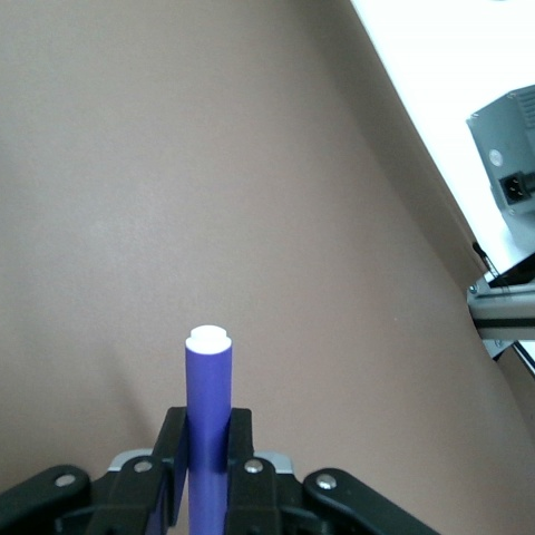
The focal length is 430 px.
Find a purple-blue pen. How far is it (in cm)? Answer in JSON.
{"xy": [207, 346], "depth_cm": 14.1}
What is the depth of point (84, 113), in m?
0.340
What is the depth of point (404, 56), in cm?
44.3
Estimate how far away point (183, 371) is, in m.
0.334
